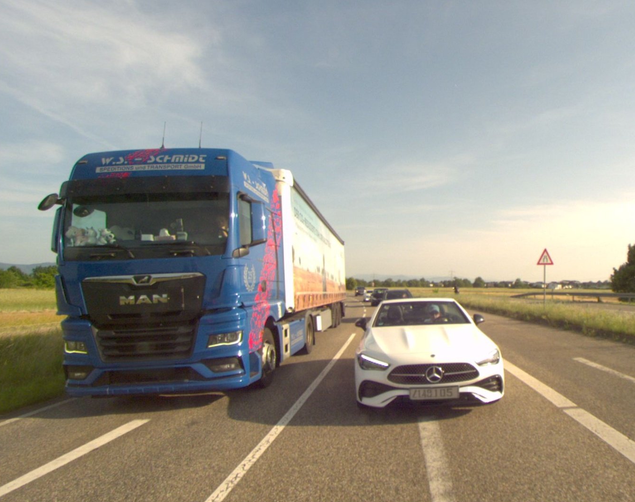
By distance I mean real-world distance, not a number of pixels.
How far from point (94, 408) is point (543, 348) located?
9321mm

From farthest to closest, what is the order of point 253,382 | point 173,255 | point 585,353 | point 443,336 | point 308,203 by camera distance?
1. point 308,203
2. point 585,353
3. point 253,382
4. point 173,255
5. point 443,336

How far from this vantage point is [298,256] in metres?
9.80

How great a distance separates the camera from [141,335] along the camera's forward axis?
6098 mm

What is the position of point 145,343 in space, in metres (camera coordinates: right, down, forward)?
(-2.12, 1.21, 6.05)

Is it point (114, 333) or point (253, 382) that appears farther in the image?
point (253, 382)

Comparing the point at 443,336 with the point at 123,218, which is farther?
the point at 123,218

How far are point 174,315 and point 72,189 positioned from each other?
2.24 metres

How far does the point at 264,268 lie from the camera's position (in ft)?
24.4

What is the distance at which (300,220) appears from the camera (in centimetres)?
1032

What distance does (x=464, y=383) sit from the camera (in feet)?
14.8

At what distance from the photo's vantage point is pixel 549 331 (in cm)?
1306

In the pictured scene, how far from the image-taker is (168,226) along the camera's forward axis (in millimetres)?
7597

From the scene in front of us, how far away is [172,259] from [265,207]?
2.32 m

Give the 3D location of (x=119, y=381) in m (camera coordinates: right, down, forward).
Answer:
(-2.45, 1.70, 6.07)

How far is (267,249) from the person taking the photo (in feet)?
25.4

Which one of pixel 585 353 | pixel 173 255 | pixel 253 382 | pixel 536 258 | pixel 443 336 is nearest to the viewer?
pixel 443 336

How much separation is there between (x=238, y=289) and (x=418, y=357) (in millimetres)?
2689

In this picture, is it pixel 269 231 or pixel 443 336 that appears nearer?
pixel 443 336

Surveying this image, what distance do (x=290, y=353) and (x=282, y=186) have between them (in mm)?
3316

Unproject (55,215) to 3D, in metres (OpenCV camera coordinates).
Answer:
(-3.32, -0.41, 6.63)

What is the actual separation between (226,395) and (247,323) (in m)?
1.03

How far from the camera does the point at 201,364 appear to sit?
19.6ft
